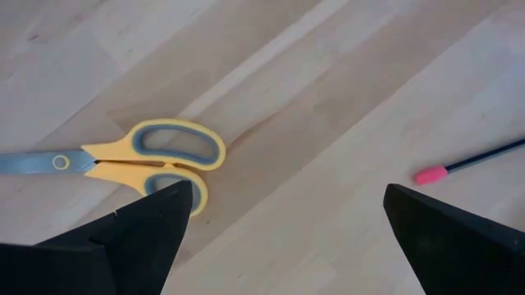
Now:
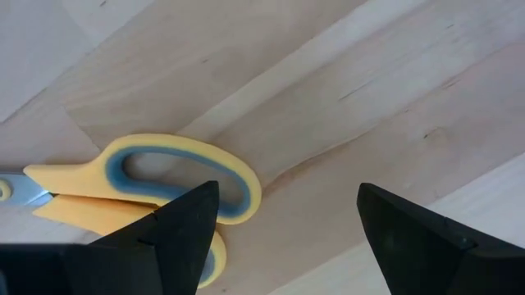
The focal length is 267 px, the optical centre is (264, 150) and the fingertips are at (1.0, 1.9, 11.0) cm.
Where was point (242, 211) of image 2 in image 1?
[215, 161]
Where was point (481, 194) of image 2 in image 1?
[353, 138]
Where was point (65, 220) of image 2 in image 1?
[106, 178]
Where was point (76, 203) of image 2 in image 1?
[113, 166]
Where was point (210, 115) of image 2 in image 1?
[194, 105]
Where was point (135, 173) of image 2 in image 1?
[151, 142]
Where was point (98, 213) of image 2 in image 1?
[128, 171]
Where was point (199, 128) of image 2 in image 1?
[188, 112]
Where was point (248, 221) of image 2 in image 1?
[219, 168]
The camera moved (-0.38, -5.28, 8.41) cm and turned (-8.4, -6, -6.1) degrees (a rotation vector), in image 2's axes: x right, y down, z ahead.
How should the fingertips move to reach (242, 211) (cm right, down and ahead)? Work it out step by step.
Same point in image 1: (215, 161)
Lens distortion: small
With the camera's turn undone = (215, 161) rotated by (8.4, 6, 6.1) degrees = (244, 118)
Shift in y = 118 − 211 = -93 px
Pixels from centre = 118 − 150 = -32 px
Depth = (focal length × move down − pixels from centre × move ahead) / shift = (267 × (-5.28) − (-32) × 8.41) / (-93) = (-1409.76 − (-269.12)) / (-93) = -1140.64 / (-93) = 12.3 cm
Right of the camera = (x − centre x) × depth / focal length = (242 − 264) × 12.3 / 267 = -1.0 cm
Down from the camera = (y − centre y) × depth / focal length = (211 − 150) × 12.3 / 267 = 2.8 cm
Offset = (right, down, depth) − fingertips = (-1.0, 2.8, 12.3) − (1.0, 1.9, 11.0) = (-2.0, 0.9, 1.3) cm
Is that point where the fingertips would close? maybe
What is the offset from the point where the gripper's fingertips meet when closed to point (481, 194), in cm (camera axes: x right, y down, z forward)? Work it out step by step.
Same point in image 1: (353, 138)
Lens distortion: small
With the camera's turn undone = (353, 138) rotated by (8.4, 6, 6.1) degrees = (390, 109)
Shift in x = 390 − 481 = -91 px
Pixels from centre = 390 − 264 = 126 px
Depth = (focal length × move right − pixels from centre × move ahead) / shift = (267 × (-0.38) − 126 × 8.41) / (-91) = (-101.46 − 1059.66) / (-91) = -1161.12 / (-91) = 12.8 cm
Right of the camera ≈ 10.6 cm
Down from the camera ≈ 2.1 cm
Offset = (right, down, depth) − fingertips = (10.6, 2.1, 12.8) − (1.0, 1.9, 11.0) = (9.6, 0.2, 1.8) cm
Is that point where the fingertips would close? no
